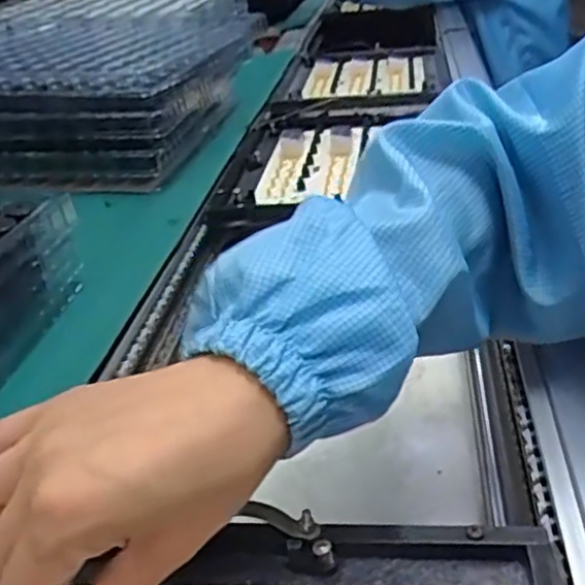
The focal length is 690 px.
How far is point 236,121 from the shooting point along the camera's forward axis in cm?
83.3

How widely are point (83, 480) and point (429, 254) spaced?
0.161 meters

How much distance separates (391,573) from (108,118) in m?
0.491

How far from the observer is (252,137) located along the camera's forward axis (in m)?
0.780

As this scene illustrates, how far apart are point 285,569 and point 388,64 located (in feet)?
2.976

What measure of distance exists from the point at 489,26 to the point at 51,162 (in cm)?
109.3

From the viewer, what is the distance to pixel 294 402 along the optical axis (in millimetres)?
238

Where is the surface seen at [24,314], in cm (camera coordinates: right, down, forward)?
(-16.2, 1.4, 43.1)

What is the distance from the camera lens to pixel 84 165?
660 millimetres

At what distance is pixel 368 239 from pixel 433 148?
6.8 cm

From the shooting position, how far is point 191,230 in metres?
0.584

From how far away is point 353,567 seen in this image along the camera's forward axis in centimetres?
27.8

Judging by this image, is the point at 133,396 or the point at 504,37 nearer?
the point at 133,396

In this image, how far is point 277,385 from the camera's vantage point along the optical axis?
0.781 feet

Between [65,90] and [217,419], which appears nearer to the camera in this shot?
[217,419]

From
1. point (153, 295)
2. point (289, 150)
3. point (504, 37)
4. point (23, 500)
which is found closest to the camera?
point (23, 500)

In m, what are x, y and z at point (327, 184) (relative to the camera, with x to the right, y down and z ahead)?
(0.034, -0.102, 0.660)

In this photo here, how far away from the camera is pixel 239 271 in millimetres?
269

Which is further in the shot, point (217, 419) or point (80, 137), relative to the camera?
point (80, 137)

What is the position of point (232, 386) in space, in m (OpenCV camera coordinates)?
(-0.021, 0.033, 0.240)

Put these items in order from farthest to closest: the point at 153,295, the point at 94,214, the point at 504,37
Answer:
the point at 504,37 → the point at 94,214 → the point at 153,295

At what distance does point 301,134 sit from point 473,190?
465 mm

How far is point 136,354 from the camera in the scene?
44.9cm
